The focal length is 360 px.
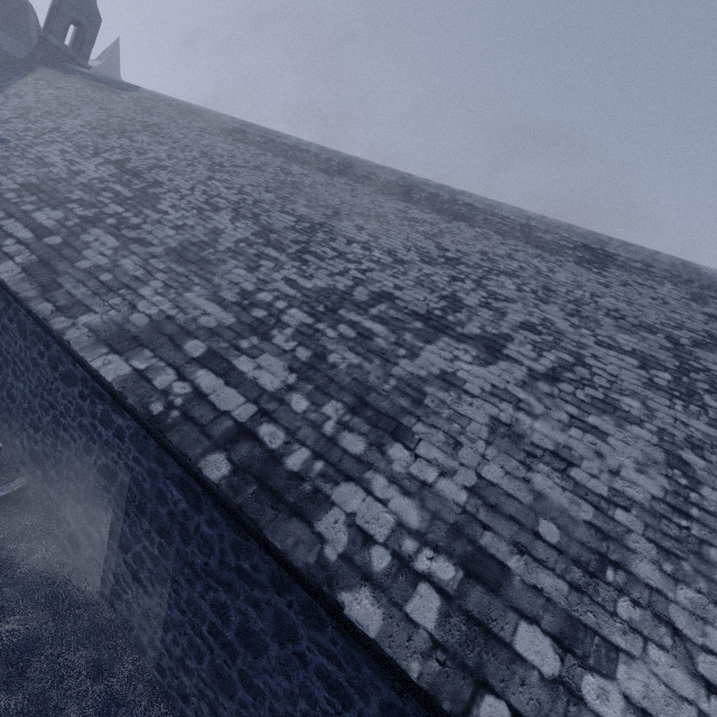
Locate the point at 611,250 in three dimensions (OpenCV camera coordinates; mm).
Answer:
(5577, -2387, 7914)

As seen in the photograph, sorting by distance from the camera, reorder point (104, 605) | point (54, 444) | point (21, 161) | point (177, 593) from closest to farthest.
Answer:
1. point (177, 593)
2. point (104, 605)
3. point (54, 444)
4. point (21, 161)

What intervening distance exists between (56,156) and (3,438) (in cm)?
815

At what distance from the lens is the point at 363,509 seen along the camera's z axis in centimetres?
366

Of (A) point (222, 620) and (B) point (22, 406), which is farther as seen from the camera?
(B) point (22, 406)

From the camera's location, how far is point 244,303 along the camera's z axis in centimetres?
589

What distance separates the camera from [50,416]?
5418 mm

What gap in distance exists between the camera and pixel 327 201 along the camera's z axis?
925 centimetres

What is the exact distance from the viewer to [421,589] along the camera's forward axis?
3191 millimetres

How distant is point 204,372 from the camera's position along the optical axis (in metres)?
4.79

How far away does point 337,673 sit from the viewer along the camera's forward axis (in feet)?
10.6

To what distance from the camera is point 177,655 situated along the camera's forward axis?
4.04 m

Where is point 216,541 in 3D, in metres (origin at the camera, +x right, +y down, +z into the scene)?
(-1.55, 2.00, 3.92)

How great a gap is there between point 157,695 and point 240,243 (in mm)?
7004

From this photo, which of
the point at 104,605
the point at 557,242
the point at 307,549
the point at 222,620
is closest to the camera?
the point at 307,549

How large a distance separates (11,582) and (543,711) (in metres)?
5.93

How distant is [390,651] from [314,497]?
1.42m

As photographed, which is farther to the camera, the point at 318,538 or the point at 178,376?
the point at 178,376

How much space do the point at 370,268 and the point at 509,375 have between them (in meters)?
3.34

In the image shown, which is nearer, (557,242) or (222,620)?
(222,620)

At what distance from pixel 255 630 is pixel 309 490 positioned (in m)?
1.47

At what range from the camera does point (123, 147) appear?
1068cm

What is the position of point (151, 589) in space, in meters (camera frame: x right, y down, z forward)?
(-2.47, 2.76, 4.28)
